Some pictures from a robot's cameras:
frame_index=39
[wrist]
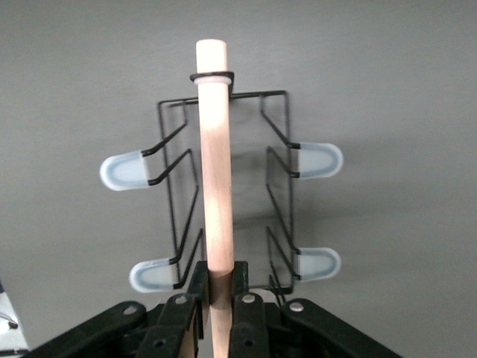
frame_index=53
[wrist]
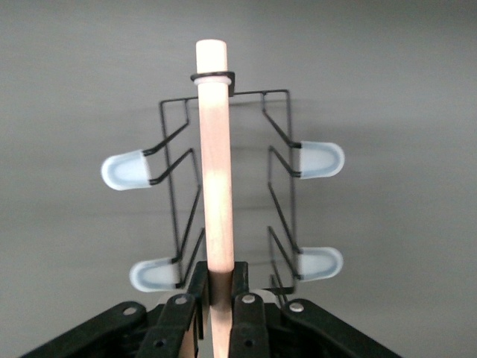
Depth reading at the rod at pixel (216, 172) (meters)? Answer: 0.135 meters
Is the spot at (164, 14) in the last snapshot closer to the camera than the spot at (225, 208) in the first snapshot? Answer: Nope
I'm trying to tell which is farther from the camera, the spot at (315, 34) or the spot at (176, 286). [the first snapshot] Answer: The spot at (315, 34)
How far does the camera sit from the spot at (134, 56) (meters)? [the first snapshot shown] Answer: 0.297 meters
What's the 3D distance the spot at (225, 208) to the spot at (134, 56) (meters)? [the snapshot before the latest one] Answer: 0.237 meters
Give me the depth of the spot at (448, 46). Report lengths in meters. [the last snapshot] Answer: 0.358 meters
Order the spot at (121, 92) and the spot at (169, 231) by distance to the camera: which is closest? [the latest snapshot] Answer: The spot at (121, 92)
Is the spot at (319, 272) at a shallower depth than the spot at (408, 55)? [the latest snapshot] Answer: Yep
